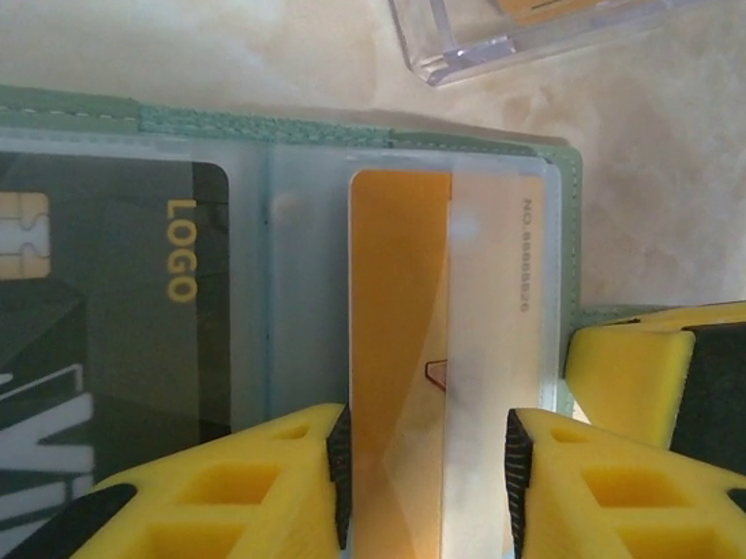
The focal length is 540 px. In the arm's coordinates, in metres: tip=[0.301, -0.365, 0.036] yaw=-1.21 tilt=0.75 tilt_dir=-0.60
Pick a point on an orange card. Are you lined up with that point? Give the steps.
Orange card: pixel (396, 300)
Spot straight below the gripper: (418, 424)
Error right in the picture ≈ -0.005 m
Error up in the picture ≈ 0.023 m
Picture right, in the arm's axes = (cos(yaw), sin(yaw)) = (cos(-1.21), sin(-1.21)) = (0.353, -0.936)
Picture up, in the arm's axes = (-sin(yaw), cos(yaw)) = (0.936, 0.353)
Move = error right * picture right + error up * picture up = -0.005 * (0.353, -0.936) + 0.023 * (0.936, 0.353) = (0.020, 0.013) m
Goal = tip + move = (0.301, -0.365) + (0.020, 0.013) = (0.321, -0.352) m
Distance to move = sqrt(0.020^2 + 0.013^2) = 0.024 m
Lined up (within 0.02 m)? 0.024 >= 0.02, so no
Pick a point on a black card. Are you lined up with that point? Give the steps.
Black card: pixel (123, 300)
Spot straight below the gripper: (418, 424)
Error right in the picture ≈ -0.045 m
Error up in the picture ≈ 0.025 m
Picture right, in the arm's axes = (cos(yaw), sin(yaw)) = (cos(-1.21), sin(-1.21)) = (0.353, -0.936)
Picture up, in the arm's axes = (-sin(yaw), cos(yaw)) = (0.936, 0.353)
Move = error right * picture right + error up * picture up = -0.045 * (0.353, -0.936) + 0.025 * (0.936, 0.353) = (0.008, 0.051) m
Goal = tip + move = (0.301, -0.365) + (0.008, 0.051) = (0.309, -0.314) m
Distance to move = sqrt(0.008^2 + 0.051^2) = 0.052 m
Lined up (within 0.02 m)? 0.052 >= 0.02, so no
